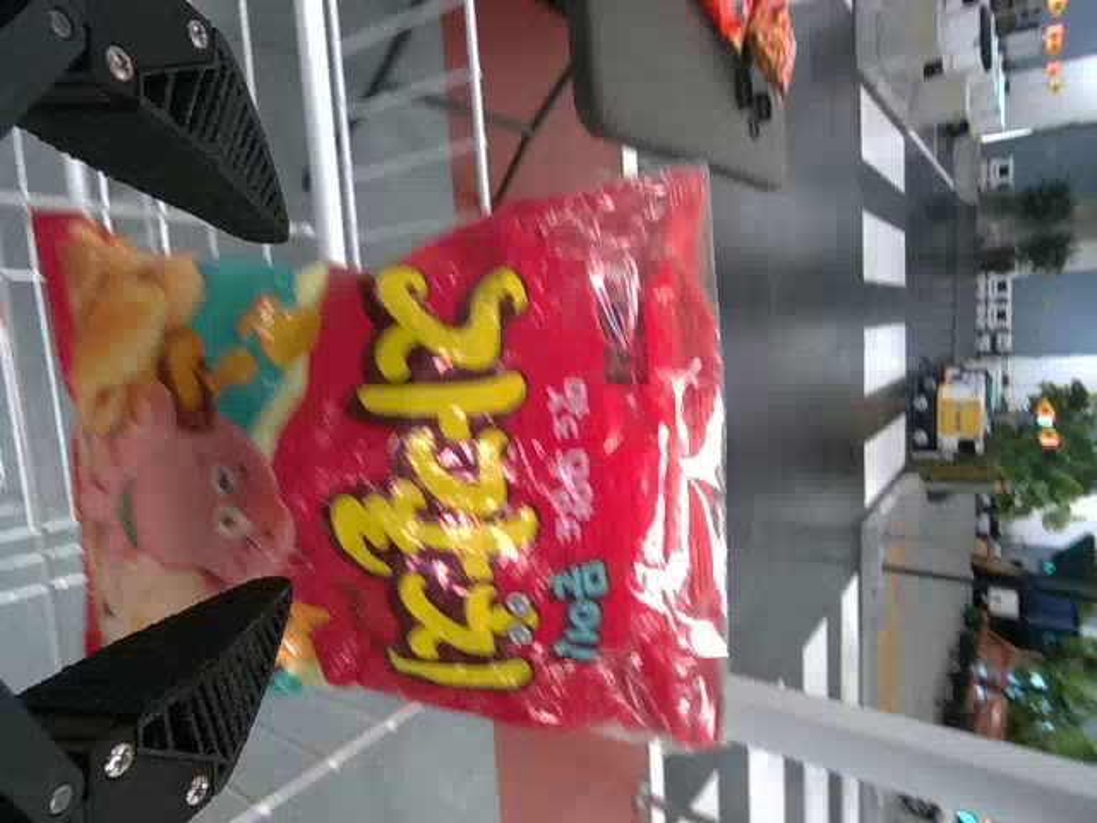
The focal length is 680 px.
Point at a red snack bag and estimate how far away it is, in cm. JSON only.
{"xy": [467, 441], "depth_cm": 18.4}
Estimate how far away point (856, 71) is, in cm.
490.7
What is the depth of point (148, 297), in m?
0.201
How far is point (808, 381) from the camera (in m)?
4.082
